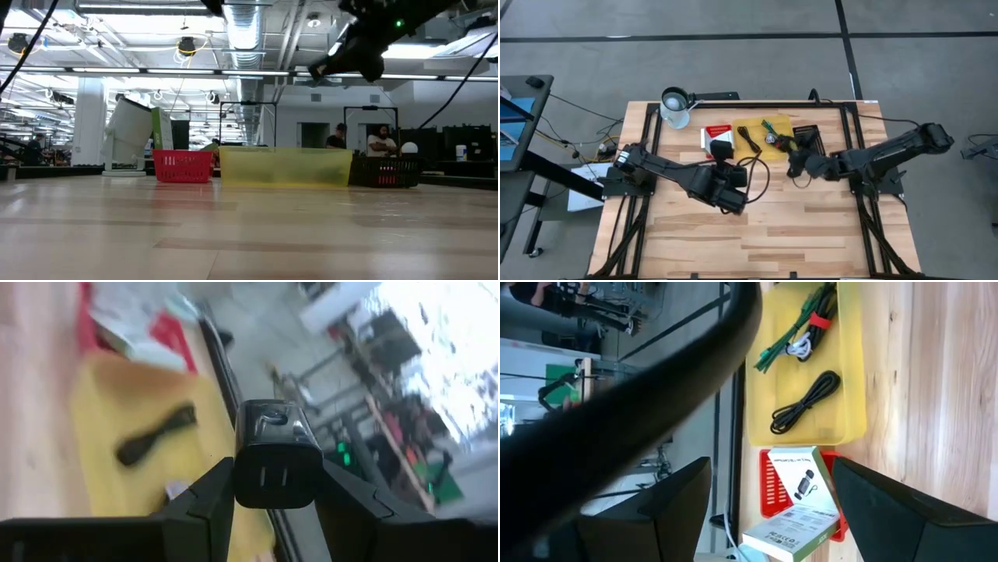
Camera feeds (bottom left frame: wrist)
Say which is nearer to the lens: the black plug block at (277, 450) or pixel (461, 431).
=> the black plug block at (277, 450)
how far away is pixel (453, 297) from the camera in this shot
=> 270.1 cm
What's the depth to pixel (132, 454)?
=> 28.3 cm
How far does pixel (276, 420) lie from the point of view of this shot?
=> 10.3 cm
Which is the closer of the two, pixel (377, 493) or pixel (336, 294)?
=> pixel (377, 493)
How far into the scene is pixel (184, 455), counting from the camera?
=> 36.6 cm
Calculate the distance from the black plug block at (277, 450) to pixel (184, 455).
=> 29.8 cm
